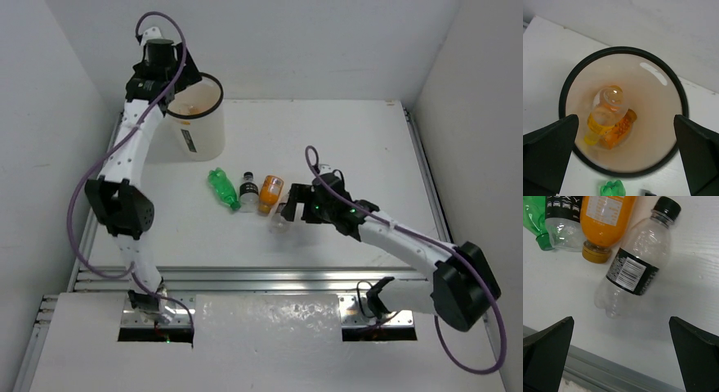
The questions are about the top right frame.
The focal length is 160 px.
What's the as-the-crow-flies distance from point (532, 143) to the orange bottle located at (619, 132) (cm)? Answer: About 21.8 centimetres apart.
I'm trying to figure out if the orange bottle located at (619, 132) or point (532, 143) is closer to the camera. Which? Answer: I'd say point (532, 143).
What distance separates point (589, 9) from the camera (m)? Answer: Depth: 0.403 metres.
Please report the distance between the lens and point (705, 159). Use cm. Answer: I'd estimate 8.2 centimetres.
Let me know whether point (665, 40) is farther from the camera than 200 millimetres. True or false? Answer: true
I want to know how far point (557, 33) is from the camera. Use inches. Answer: Estimated at 19.5 inches.
